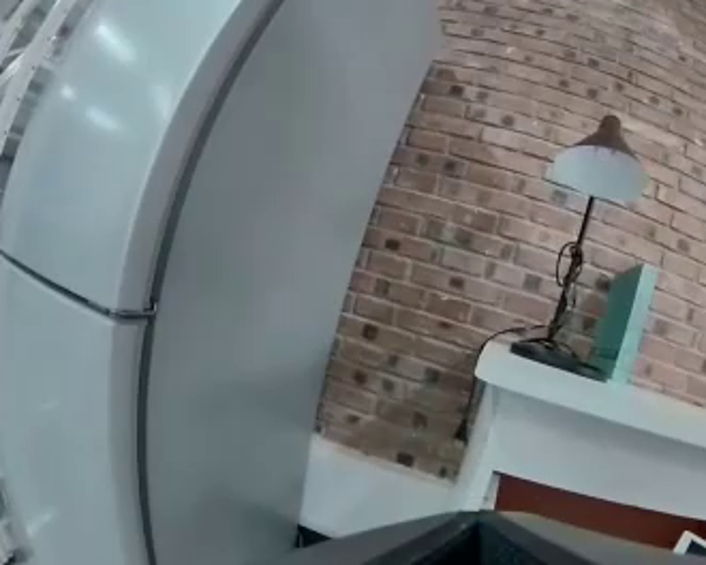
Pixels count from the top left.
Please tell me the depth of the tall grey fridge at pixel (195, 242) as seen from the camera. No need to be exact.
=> 382 millimetres
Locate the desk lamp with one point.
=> (597, 165)
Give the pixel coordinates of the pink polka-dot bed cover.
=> not in this picture
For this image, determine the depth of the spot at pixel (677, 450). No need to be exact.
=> 140 millimetres
